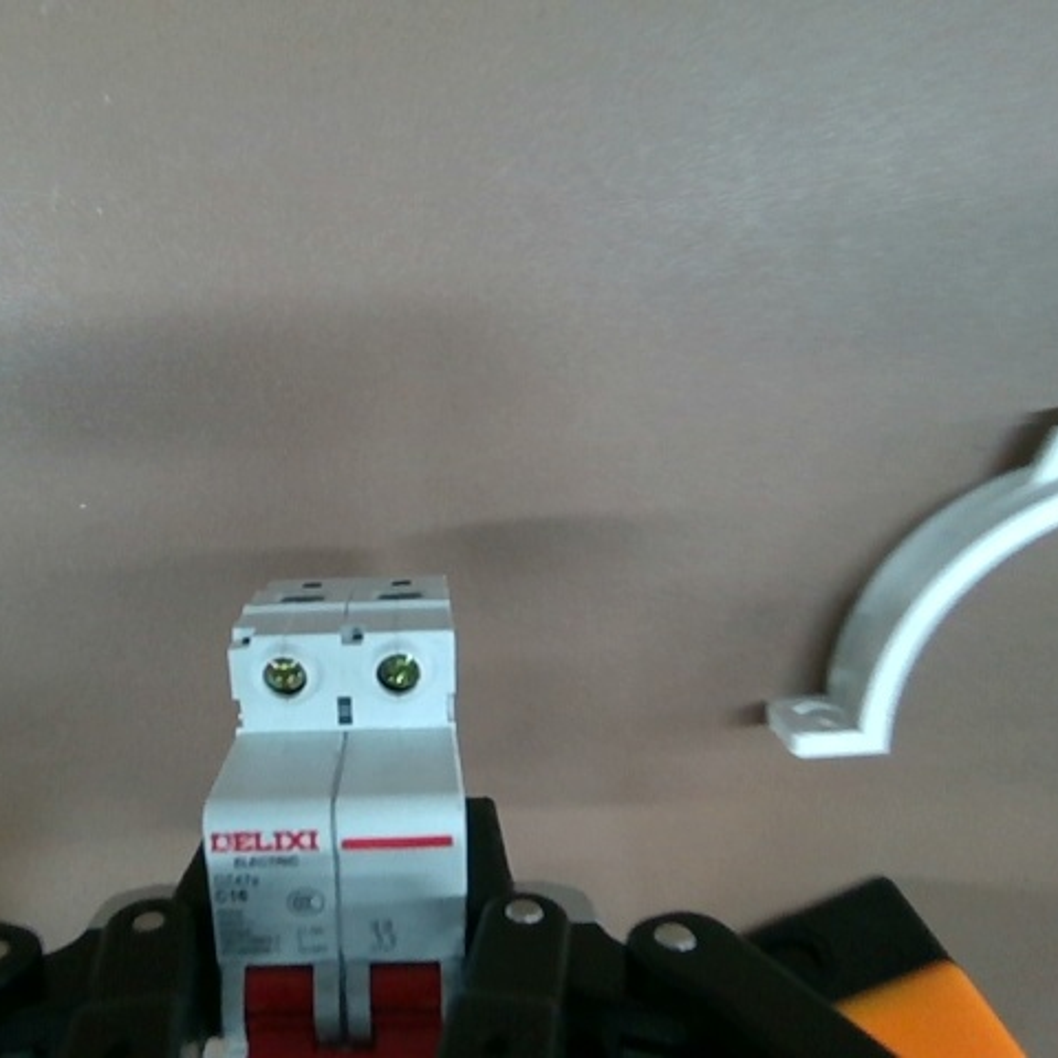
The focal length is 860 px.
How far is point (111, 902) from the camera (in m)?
0.244
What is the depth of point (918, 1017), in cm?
19.5
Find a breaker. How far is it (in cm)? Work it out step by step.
Position in the image: (336, 805)
Edges: (203, 820), (463, 811)
Apparent span = sqrt((463 - 203)^2 + (820 - 811)^2) = 260 px
Actual span: about 3.7 cm
Distance from the camera = focal length * actual span / apparent span = 860 * 3.7 / 260 = 12.2 cm
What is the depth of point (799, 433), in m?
0.200
